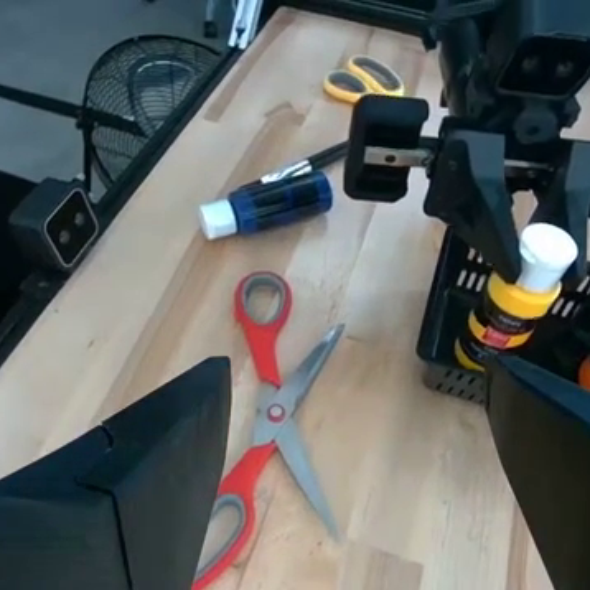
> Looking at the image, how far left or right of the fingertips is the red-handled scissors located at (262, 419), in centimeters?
left by 4.4 centimetres
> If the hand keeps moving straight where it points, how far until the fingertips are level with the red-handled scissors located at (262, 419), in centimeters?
17.6 centimetres
